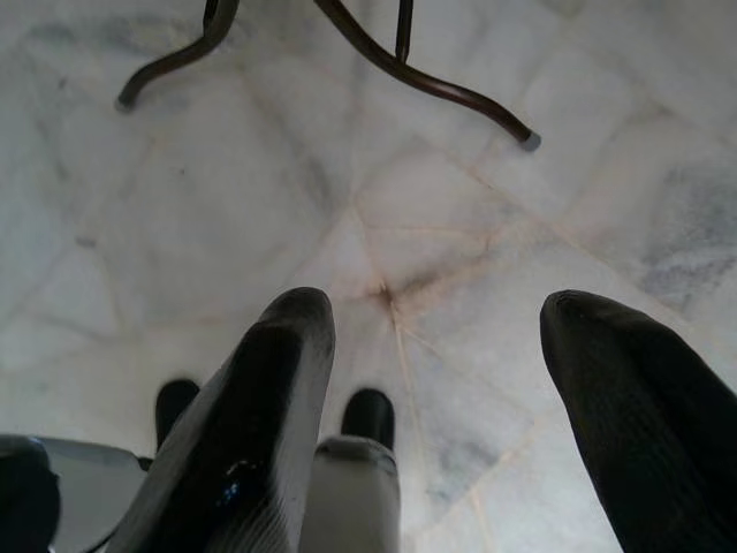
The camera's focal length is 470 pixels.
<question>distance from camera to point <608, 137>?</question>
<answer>69.4 centimetres</answer>
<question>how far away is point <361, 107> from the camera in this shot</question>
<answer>71.8 centimetres</answer>
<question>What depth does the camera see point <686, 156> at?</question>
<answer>68.4 centimetres</answer>
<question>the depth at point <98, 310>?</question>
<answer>68.7 centimetres</answer>
